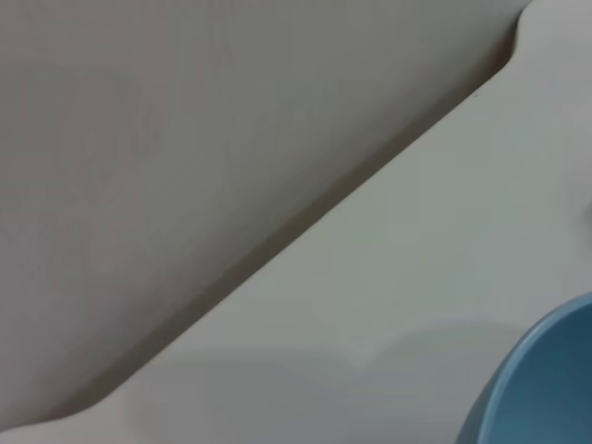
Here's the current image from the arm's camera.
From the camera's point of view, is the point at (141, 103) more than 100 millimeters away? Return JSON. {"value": true}
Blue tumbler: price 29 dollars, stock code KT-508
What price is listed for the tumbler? 29 dollars
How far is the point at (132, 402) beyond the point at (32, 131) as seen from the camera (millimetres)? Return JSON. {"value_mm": 94}
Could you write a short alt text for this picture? A blue object with a curved rim peeks into the corner of a view of pale grey and white surfaces.
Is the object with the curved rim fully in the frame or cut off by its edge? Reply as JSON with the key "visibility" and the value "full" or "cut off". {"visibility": "cut off"}
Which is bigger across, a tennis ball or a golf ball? A tennis ball is bigger across than a golf ball.
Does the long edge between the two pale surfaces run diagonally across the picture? Yes, it does.
